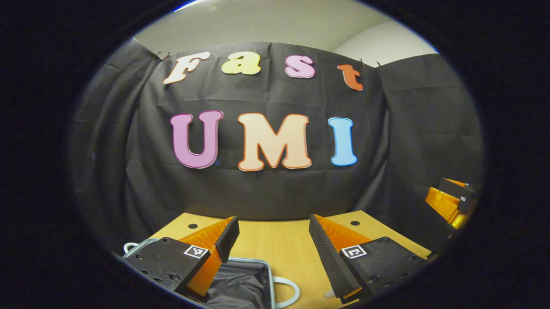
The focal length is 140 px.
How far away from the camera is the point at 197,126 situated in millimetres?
585

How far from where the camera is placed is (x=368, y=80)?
714mm

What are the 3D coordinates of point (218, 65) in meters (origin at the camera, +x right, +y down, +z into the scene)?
(-0.323, -0.587, 0.603)

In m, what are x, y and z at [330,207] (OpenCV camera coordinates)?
(0.306, 0.333, 0.679)

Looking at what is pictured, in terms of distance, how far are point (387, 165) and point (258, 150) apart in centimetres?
80.7

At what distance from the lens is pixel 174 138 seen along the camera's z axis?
57.0 cm

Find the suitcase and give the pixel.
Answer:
(244,286)

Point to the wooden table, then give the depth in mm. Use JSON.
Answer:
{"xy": [276, 242], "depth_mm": 463}

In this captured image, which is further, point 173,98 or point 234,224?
point 173,98

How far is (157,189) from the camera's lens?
0.588 m

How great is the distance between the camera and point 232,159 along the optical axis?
1.993 feet

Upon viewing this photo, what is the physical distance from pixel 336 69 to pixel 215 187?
104.4 cm

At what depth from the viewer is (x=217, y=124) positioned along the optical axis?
582mm

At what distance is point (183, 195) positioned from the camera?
60.8cm

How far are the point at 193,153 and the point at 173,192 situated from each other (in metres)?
0.299

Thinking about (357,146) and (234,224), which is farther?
(357,146)

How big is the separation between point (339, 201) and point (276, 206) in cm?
35.2

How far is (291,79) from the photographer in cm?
65.0

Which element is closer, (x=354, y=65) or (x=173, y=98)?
(x=173, y=98)
